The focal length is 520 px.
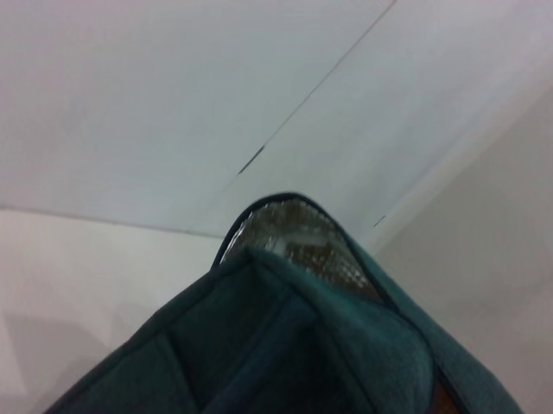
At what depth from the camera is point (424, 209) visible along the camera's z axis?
59.27 inches

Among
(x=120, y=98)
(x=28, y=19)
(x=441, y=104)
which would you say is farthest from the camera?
(x=441, y=104)

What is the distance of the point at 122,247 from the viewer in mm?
516

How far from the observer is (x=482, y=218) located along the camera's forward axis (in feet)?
4.783

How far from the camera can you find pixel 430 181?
1303 mm

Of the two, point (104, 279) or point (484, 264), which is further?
point (484, 264)

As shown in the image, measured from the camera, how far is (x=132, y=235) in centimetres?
55.0

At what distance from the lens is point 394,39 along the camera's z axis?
612 millimetres

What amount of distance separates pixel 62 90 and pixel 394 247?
1283 mm

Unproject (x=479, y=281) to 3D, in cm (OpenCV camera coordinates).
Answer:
(57.4, 20.0, 146.4)

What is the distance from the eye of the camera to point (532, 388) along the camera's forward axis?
1441mm

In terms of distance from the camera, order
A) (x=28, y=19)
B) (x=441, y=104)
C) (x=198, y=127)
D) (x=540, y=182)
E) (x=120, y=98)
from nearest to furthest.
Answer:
(x=28, y=19) → (x=120, y=98) → (x=198, y=127) → (x=441, y=104) → (x=540, y=182)

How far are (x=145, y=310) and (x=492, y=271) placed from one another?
122.6 cm

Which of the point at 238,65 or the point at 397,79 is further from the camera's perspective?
the point at 397,79

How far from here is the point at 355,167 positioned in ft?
2.836

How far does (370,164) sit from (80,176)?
0.559 metres

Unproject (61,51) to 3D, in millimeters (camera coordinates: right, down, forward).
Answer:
(-135, -102, 343)

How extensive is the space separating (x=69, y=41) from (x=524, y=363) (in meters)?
1.468

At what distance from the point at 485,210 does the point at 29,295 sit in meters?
1.323

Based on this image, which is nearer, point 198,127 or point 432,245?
point 198,127

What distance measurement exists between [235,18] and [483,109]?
80.9 cm

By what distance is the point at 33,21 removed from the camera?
0.315m

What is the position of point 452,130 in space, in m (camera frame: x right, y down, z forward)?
(0.363, -0.158, 1.061)
